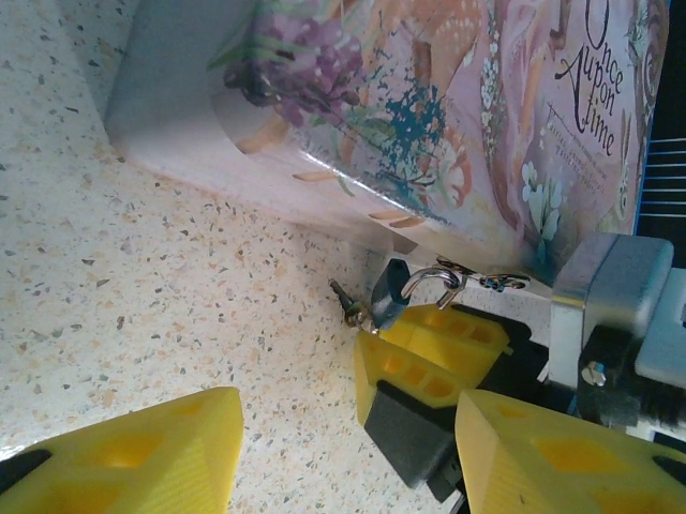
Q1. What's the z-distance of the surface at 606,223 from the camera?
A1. 19.5 centimeters

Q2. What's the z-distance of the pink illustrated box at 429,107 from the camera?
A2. 9.2 centimeters

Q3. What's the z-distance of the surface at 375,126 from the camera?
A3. 8.1 centimeters

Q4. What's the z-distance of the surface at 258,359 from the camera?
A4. 17.1 centimeters

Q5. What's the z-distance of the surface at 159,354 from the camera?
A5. 14.2 centimeters

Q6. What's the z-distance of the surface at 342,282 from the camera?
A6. 19.9 centimeters

